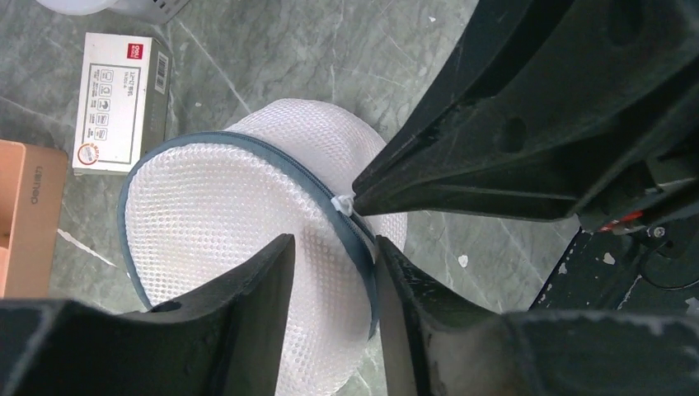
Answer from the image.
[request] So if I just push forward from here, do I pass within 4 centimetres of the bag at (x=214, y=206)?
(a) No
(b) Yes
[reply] a
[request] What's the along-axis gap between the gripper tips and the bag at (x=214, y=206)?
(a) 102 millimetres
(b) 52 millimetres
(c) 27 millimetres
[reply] c
